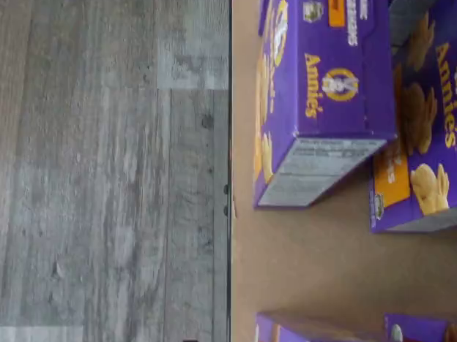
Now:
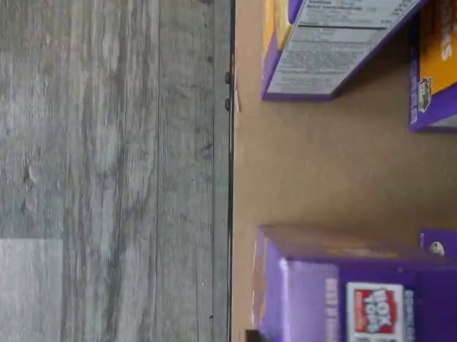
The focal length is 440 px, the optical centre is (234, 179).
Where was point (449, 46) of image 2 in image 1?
[392, 173]
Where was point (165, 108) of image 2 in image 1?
[173, 211]
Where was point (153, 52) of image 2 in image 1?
[164, 166]
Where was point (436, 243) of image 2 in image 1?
[396, 325]
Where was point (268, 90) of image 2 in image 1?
[258, 204]
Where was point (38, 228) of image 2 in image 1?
[62, 316]
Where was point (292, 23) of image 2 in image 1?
[275, 172]
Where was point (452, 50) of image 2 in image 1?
[394, 177]
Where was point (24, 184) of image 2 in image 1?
[52, 278]
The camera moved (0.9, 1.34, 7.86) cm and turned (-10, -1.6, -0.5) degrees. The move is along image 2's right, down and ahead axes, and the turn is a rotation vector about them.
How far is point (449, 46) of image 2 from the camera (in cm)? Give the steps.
In image 1: (392, 173)
Lens distortion: small
With the camera's turn undone = (392, 173) rotated by (10, 1.6, 0.5) degrees = (409, 96)
Disparity in y = 96 - 46 = 50 px
Pixels from centre = 96 - 179 = -83 px
Depth = (focal length * move down - pixels from centre * move ahead) / disparity = (440 * 1.34 - (-83) * 7.86) / 50 = (589.6 - (-652.38)) / 50 = 1241.98 / 50 = 24.8 cm
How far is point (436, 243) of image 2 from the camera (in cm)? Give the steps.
In image 1: (396, 325)
Lens distortion: small
With the camera's turn undone = (396, 325) rotated by (10, 1.6, 0.5) degrees = (402, 246)
Disparity in x = 402 - 436 = -34 px
Pixels from centre = 402 - 234 = 168 px
Depth = (focal length * move right - pixels from centre * move ahead) / disparity = (440 * 0.9 - 168 * 7.86) / (-34) = (396 - 1320.48) / (-34) = -924.48 / (-34) = 27.2 cm
